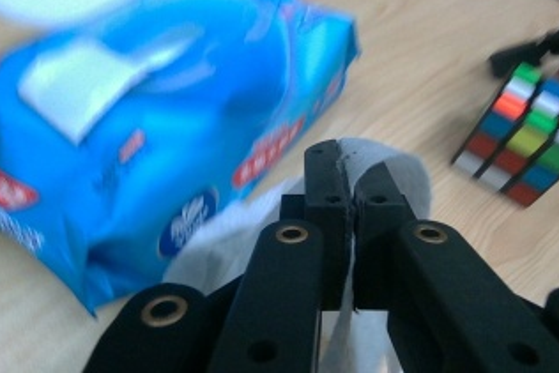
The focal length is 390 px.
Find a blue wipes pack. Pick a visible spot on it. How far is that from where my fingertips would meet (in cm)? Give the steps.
Where the fingertips would meet: at (335, 186), depth ~ 11.4 cm
Blue wipes pack: at (110, 129), depth ~ 15.2 cm
Ahead = object depth - fingertip depth = 15.2 - 11.4 = 3.8 cm
Right of the fingertips ~ -8.6 cm
Down from the fingertips ~ -2.0 cm
Distance = sqrt(ahead**2 + right**2 + down**2) = sqrt(3.8**2 + (-8.6)**2 + (-2.0)**2) = 9.6 cm
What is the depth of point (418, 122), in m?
0.282
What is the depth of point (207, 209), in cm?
17.6
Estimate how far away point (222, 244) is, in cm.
18.1
